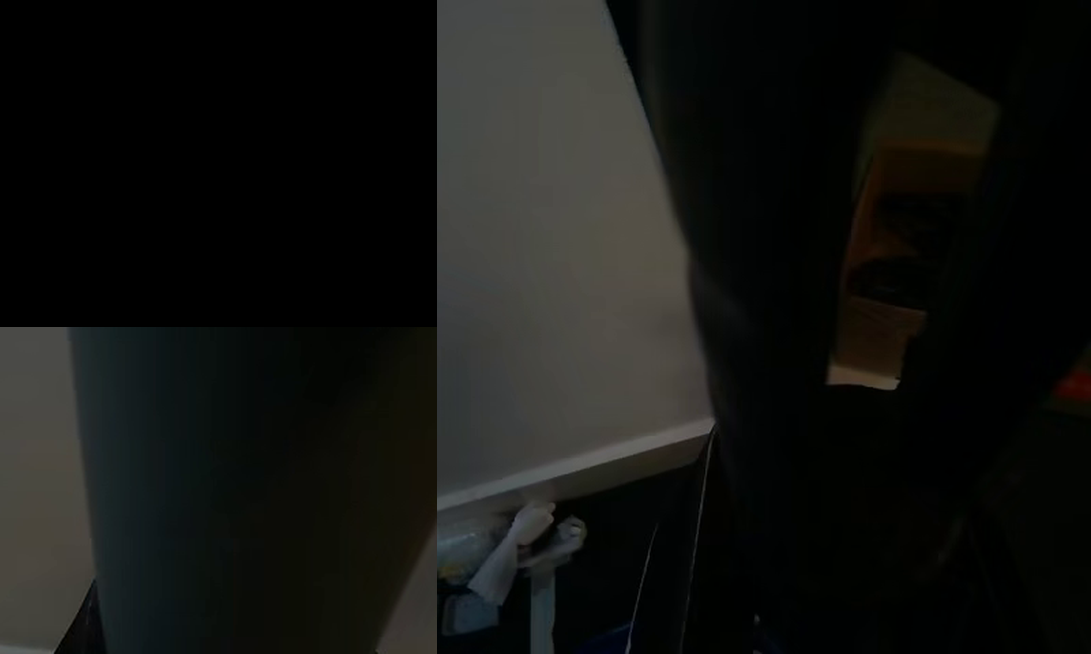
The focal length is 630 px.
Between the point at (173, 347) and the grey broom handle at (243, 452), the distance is 9 millimetres.
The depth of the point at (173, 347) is 44 millimetres.
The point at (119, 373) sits 47 millimetres from the camera.
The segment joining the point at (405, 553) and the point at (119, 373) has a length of 31 millimetres.
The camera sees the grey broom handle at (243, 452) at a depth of 47 millimetres.
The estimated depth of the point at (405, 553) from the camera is 58 millimetres.
